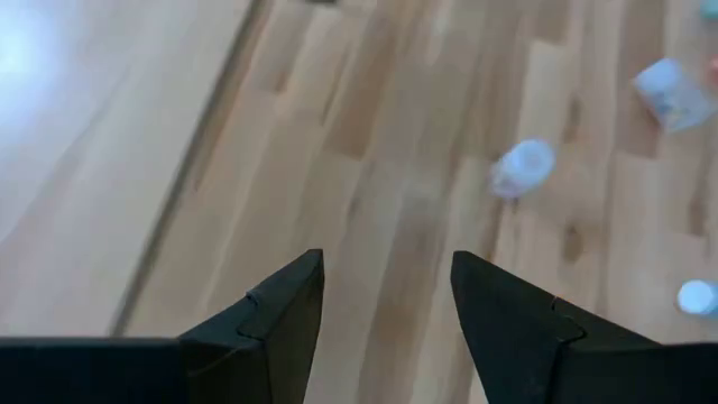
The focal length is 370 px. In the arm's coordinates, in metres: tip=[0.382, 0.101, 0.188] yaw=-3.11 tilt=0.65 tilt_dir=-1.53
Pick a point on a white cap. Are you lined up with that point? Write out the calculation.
White cap: at (699, 292)
Going straight down, the gripper lands at: (376, 299)
Error right in the image: about 0.255 m
Error up in the image: about 0.004 m
Image right, in the arm's axes = (cos(yaw), sin(yaw)) = (cos(-3.11), sin(-3.11)) = (-1.000, -0.032)
Image up, in the arm's axes = (-sin(yaw), cos(yaw)) = (0.032, -1.000)
Move = error right * image right + error up * image up = 0.255 * (-1.000, -0.032) + 0.004 * (0.032, -1.000) = (-0.255, -0.012) m
Goal = tip + move = (0.382, 0.101) + (-0.255, -0.012) = (0.127, 0.089) m
Distance to move = sqrt((-0.255)^2 + (-0.012)^2) = 0.255 m
Lined up (within 0.02 m)? 0.255 >= 0.02, so no
